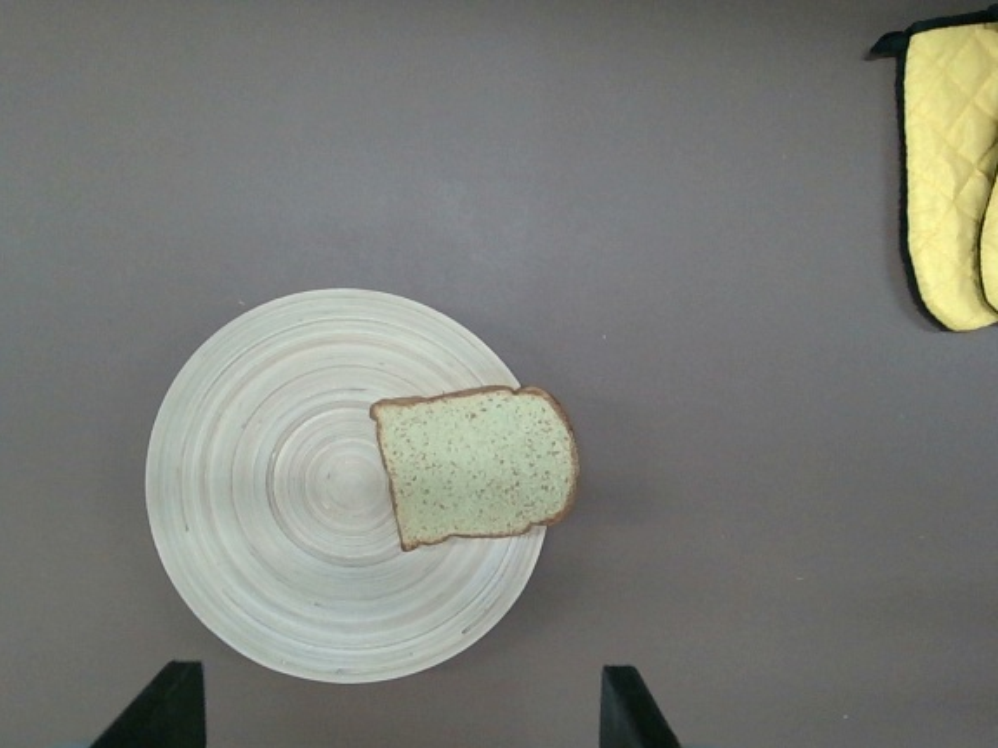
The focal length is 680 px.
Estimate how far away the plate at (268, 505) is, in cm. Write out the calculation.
Real size ≈ 29.7 cm
Edge pixels: (304, 292), (374, 681)
Size in the image = sqrt((374 - 304)^2 + (681 - 292)^2) = 395 px
Distance = focal length * real size / size in the image = 680 * 29.7 / 395 = 51.1 cm
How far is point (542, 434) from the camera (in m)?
0.468
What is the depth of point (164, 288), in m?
0.512
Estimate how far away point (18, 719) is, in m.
0.550
